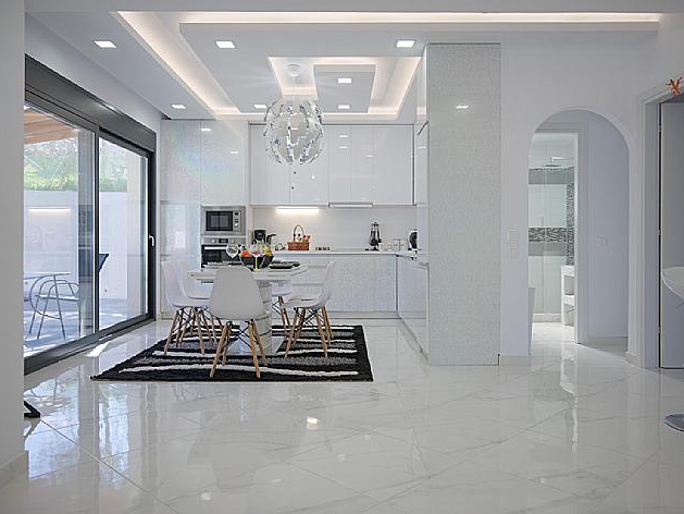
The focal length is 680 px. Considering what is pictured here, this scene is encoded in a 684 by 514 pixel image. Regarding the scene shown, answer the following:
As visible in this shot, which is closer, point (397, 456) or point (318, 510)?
point (318, 510)

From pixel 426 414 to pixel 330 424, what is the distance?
2.08 feet

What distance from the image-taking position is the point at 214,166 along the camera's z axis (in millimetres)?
9210

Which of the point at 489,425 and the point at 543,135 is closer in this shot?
the point at 489,425

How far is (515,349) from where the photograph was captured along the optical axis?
5804mm

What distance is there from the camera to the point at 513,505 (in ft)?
8.76

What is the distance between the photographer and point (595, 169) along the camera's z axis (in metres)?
6.93

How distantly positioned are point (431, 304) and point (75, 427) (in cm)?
304

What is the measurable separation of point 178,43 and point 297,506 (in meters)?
4.98

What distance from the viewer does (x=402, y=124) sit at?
31.3 feet

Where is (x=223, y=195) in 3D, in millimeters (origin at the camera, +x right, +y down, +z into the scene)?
(-1614, -837, 9247)

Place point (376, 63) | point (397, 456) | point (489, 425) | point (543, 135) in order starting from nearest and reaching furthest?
point (397, 456) → point (489, 425) → point (376, 63) → point (543, 135)

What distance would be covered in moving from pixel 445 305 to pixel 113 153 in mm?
4064

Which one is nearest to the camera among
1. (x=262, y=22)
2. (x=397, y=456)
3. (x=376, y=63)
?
(x=397, y=456)

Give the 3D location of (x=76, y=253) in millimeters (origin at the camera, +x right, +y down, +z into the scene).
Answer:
(-2474, -36, 6352)

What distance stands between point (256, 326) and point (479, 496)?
3.46 meters

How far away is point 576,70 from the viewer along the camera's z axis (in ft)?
19.2

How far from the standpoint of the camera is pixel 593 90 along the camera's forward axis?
587cm

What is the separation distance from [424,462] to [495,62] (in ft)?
12.3

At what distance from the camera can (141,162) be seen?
336 inches

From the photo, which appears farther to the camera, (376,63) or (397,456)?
(376,63)

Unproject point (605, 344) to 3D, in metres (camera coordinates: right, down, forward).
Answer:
(2.72, 0.90, 6.94)

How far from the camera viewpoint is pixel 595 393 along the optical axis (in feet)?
15.4
